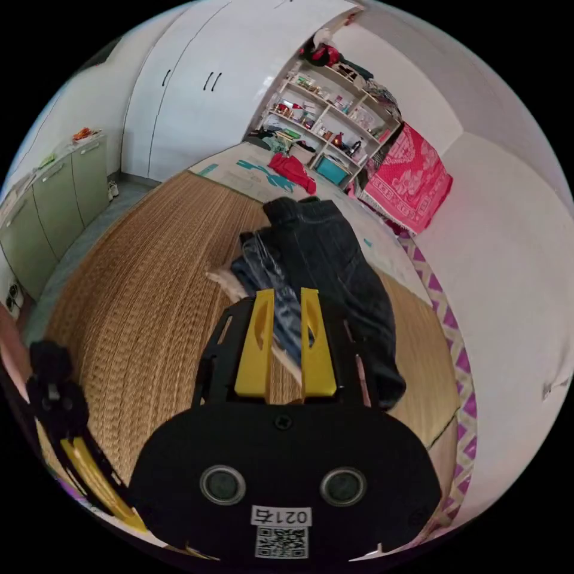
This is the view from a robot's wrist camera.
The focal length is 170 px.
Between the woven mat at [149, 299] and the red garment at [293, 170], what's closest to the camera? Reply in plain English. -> Of the woven mat at [149, 299] and the red garment at [293, 170], the shallower in depth is the woven mat.
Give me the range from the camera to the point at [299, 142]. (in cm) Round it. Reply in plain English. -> Along the camera's viewing axis, the point at [299, 142] is 179 cm out.
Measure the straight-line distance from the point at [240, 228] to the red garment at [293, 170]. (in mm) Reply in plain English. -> The vector from the point at [240, 228] to the red garment at [293, 170] has a length of 1091 mm.
